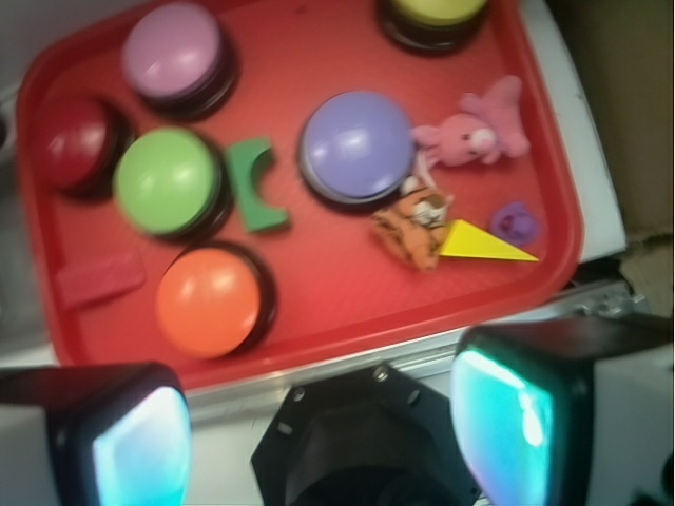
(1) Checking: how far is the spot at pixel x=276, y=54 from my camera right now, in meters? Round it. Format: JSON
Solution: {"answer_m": 0.27}
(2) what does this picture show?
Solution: A wrist camera view of a red tray with colorful round buttons, small toys and blocks on it, with gripper fingers at the bottom.
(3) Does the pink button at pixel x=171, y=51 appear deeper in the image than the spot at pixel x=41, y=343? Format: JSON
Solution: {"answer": false}
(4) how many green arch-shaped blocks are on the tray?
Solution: Just one
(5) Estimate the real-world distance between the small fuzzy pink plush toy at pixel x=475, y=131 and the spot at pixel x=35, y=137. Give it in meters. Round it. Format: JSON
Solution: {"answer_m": 0.32}
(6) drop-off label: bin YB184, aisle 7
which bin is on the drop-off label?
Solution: YB184
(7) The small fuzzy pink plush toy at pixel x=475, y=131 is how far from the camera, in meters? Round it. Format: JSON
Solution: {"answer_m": 0.22}
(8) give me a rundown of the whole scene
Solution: A red tray holds several round, colored push buttons with black bases, along with a green arch block, a yellow triangular piece and a few small toys. Two dark gripper fingers with glowing teal pads come in at the bottom corners. The tray sits on a pale surface, with a brown area at the right.
